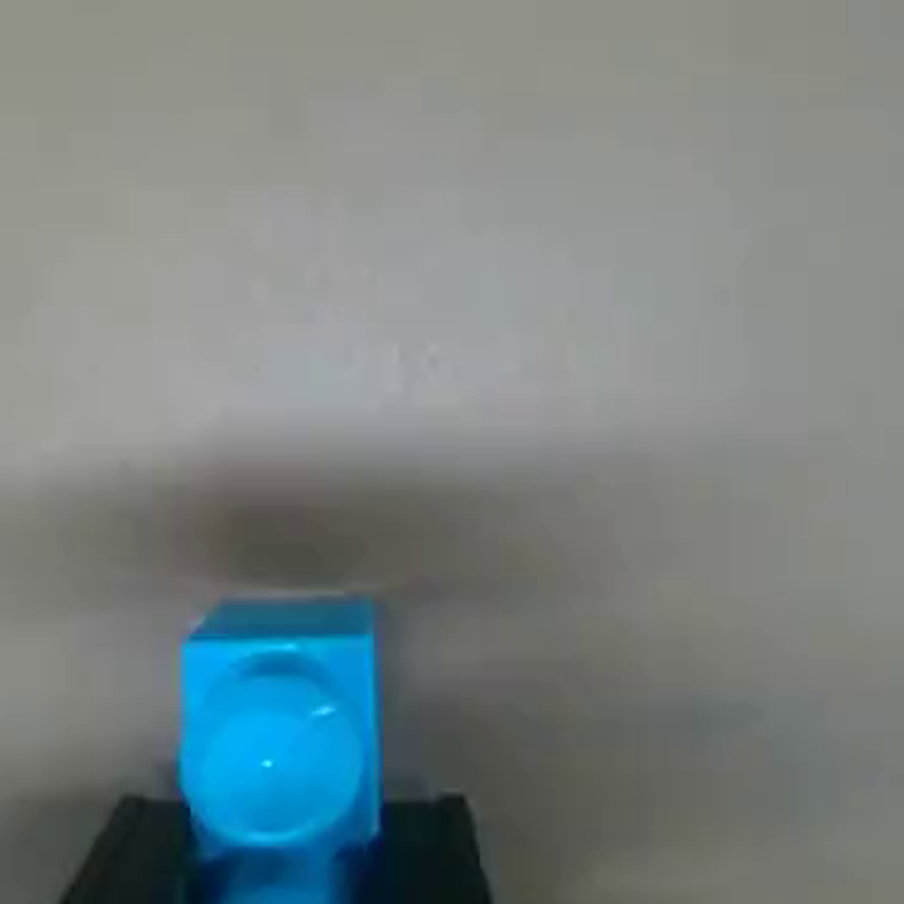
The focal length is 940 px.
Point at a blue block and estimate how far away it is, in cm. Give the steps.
Position in the image: (278, 755)
Edge pixels: (201, 861), (360, 856)
Apparent size = sqrt((360 - 201)**2 + (861 - 856)**2) = 159 px
Actual size ~ 2.3 cm
Depth = focal length * actual size / apparent size = 940 * 2.3 / 159 = 13.6 cm
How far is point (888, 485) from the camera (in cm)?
18.6
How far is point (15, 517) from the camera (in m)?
0.186
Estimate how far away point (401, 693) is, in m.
0.190
